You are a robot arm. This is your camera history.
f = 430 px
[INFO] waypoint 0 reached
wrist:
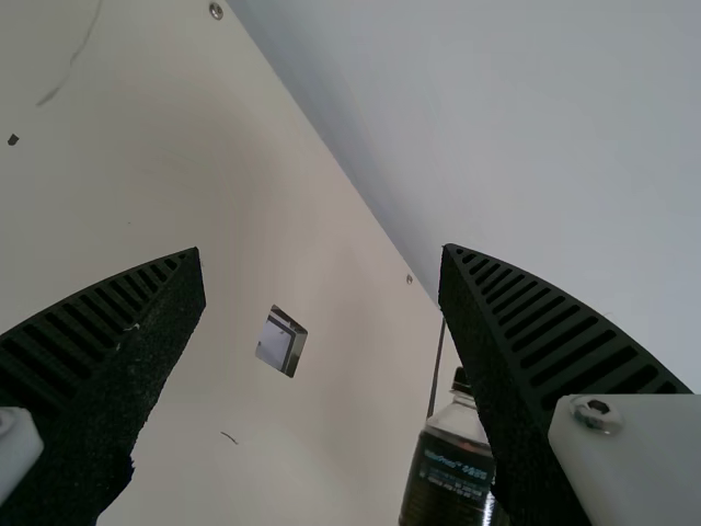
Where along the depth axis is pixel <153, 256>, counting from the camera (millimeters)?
299 mm
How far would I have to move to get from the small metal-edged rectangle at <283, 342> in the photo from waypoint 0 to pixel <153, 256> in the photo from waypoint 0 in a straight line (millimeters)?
151 mm
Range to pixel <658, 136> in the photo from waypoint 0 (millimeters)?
408 mm
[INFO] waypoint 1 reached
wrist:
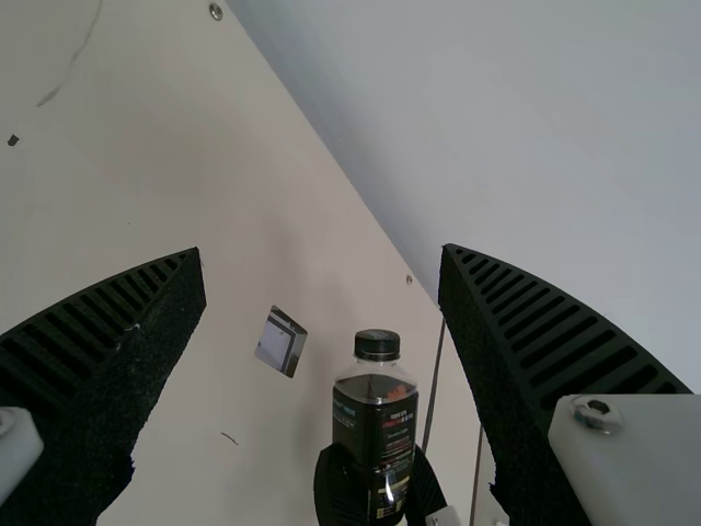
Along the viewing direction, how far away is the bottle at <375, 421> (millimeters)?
303 mm
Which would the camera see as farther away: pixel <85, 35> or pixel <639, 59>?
pixel <639, 59>
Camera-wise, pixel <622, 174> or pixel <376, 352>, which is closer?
pixel <376, 352>
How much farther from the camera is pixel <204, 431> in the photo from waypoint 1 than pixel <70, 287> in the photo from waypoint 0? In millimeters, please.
74 mm
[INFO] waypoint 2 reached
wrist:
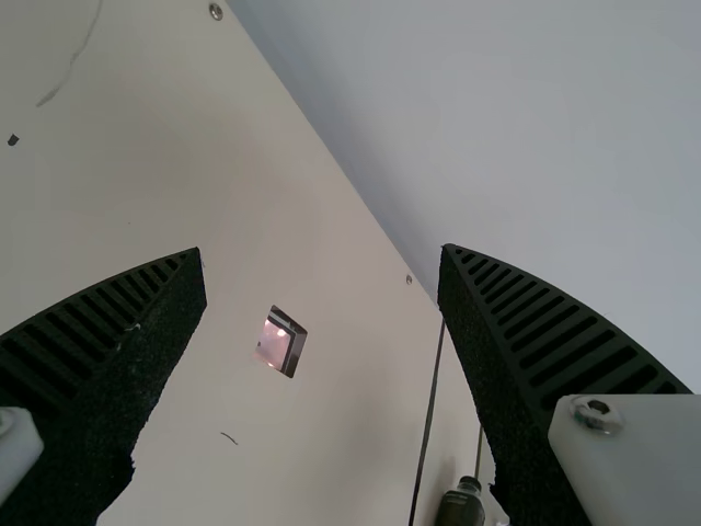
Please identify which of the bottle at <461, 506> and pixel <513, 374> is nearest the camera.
pixel <513, 374>
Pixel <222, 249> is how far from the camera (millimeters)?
348 mm
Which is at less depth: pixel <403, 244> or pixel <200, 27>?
pixel <200, 27>
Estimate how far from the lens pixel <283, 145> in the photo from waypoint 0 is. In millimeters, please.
408 mm
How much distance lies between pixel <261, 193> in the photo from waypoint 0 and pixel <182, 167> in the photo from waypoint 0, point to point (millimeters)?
81 mm
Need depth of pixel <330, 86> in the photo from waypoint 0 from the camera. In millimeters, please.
440 mm
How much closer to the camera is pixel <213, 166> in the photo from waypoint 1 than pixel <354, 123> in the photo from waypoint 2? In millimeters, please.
130 mm
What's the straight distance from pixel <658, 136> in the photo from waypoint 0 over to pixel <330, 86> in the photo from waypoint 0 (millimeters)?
326 mm
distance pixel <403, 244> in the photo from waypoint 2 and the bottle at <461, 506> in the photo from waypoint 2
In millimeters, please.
399 mm
